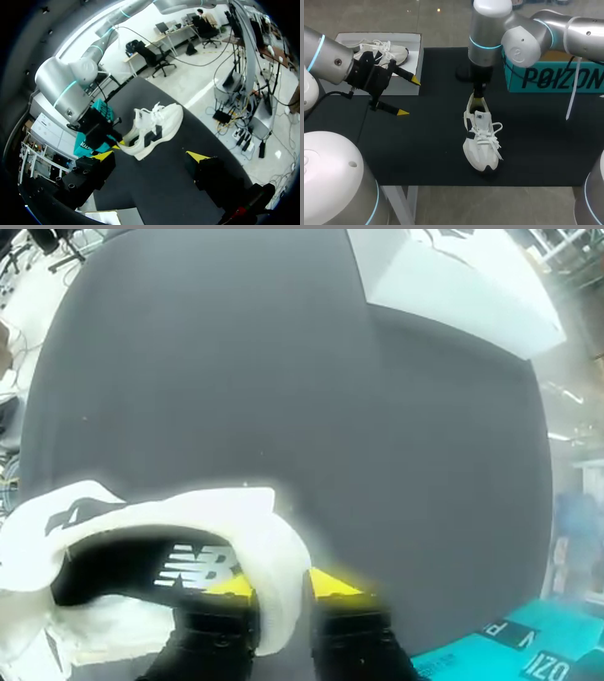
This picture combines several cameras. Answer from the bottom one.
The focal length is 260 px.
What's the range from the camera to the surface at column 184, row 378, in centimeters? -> It's 19.6 cm away.
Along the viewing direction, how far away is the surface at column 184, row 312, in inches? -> 8.0 in, roughly.
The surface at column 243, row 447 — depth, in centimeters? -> Its depth is about 19.6 cm.
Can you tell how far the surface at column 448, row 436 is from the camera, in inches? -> About 8.9 in.
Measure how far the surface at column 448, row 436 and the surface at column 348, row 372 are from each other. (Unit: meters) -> About 0.116 m.
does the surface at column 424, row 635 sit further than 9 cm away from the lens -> Yes.
